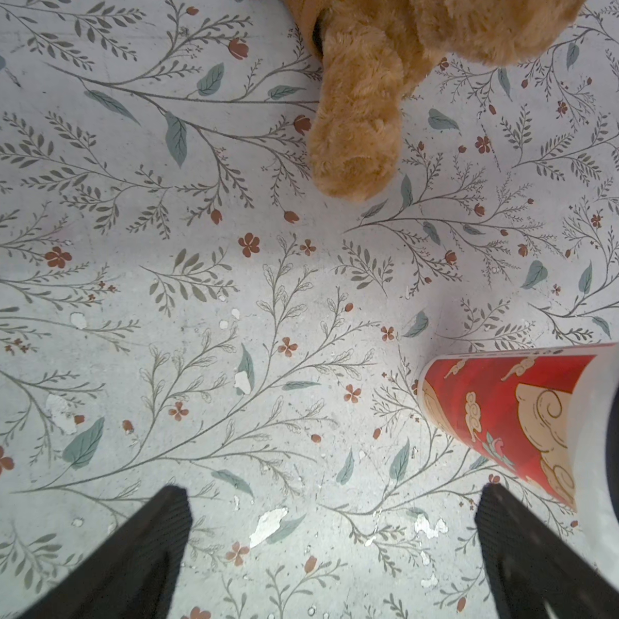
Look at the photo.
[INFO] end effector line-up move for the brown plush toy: 0.029 metres to the right, 0.133 metres up.
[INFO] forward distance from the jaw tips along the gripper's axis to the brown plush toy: 0.224 metres.
